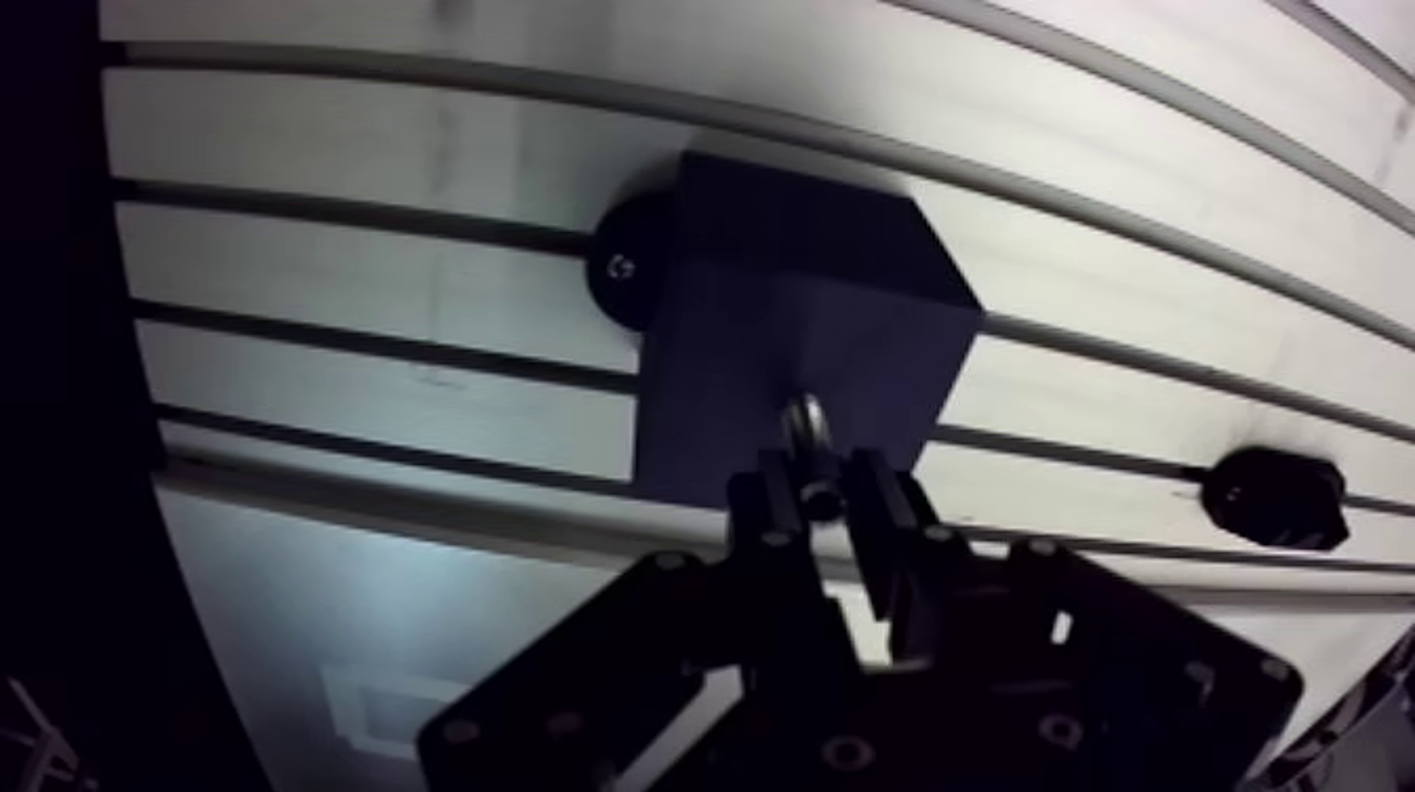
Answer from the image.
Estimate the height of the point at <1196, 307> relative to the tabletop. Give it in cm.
Its height is 0.0 cm.

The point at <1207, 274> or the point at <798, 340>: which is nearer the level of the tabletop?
The point at <1207, 274> is lower.

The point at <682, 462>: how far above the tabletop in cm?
It's 7.1 cm up.

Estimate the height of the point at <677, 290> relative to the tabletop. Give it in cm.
Its height is 6.9 cm.

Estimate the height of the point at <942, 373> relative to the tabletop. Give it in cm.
It's 7.0 cm up.

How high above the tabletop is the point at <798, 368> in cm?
Its height is 7.0 cm.

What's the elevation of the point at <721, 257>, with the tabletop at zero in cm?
Its height is 6.7 cm.

